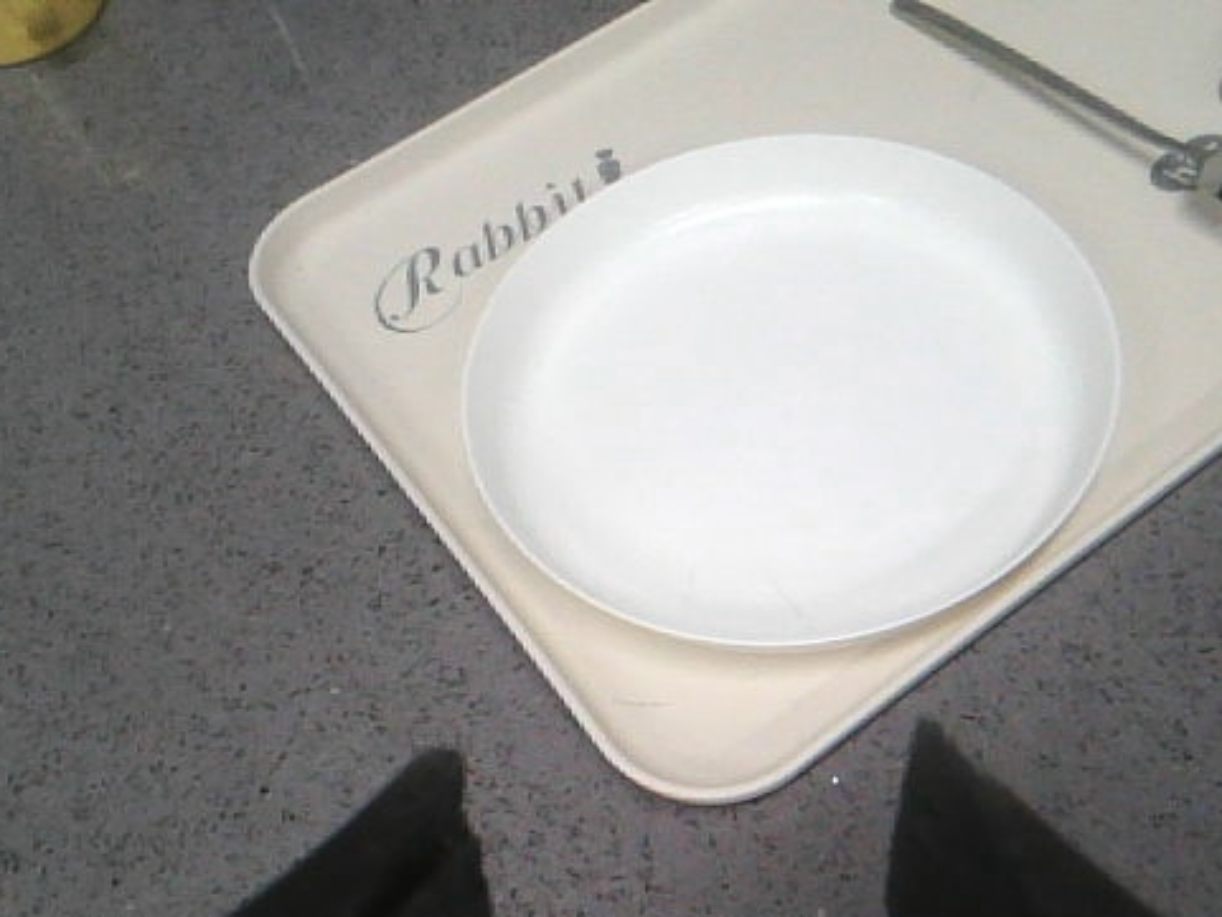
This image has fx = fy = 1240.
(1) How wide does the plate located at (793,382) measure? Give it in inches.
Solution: 7.1
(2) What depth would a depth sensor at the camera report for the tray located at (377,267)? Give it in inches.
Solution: 16.4
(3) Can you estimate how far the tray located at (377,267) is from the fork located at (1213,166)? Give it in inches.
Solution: 10.6
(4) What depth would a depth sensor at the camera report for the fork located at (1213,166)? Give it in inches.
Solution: 15.2
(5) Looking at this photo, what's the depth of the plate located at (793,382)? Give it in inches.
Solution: 14.4
